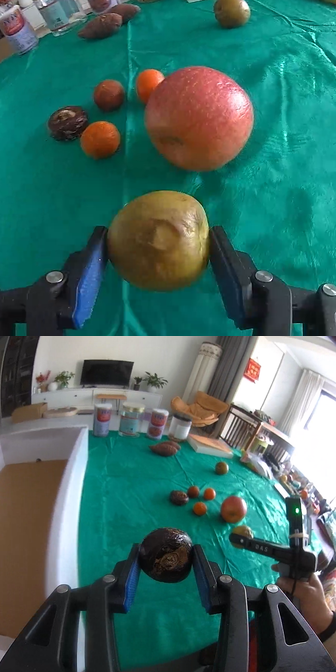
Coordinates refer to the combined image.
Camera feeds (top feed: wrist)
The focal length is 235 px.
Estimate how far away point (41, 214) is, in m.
0.182
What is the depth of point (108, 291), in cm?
13.6
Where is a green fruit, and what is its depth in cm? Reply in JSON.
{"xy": [231, 9], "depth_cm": 23.2}
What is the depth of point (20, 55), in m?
0.439
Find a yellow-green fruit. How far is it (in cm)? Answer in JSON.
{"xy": [160, 241], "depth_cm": 9.1}
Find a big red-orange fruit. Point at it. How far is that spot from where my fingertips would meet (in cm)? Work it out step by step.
Where the fingertips would meet: pixel (159, 236), depth ≈ 12.9 cm
Big red-orange fruit: pixel (198, 120), depth ≈ 12.1 cm
Ahead = object depth - fingertip depth = 12.1 - 12.9 = -0.8 cm
Right of the fingertips ≈ 2.1 cm
Down from the fingertips ≈ -6.4 cm
Distance = √(ahead² + right² + down²) = √((-0.8)² + 2.1² + (-6.4)²) = 6.8 cm
